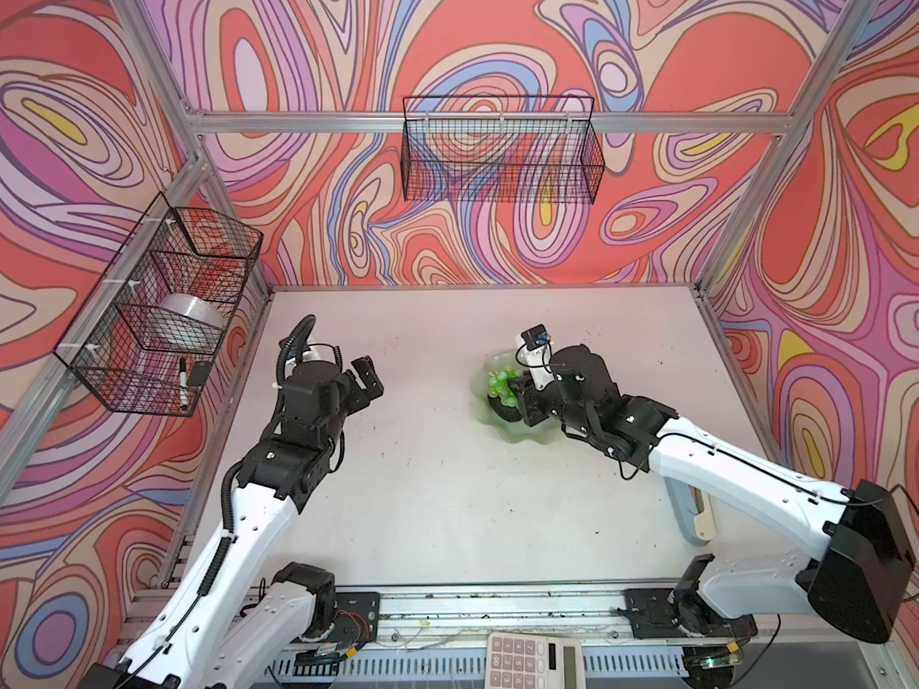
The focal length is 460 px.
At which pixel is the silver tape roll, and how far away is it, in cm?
(204, 317), 74.7 cm
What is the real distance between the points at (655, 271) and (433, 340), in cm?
64.2
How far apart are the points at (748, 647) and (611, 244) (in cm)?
86.6
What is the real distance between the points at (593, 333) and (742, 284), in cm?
38.2
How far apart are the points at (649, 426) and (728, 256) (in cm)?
83.0
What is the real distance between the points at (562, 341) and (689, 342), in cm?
31.3
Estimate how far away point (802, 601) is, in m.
0.49
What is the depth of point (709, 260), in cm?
124.5
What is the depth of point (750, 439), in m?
0.98
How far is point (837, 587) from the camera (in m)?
0.42
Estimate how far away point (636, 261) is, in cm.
124.1
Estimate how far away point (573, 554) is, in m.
0.83
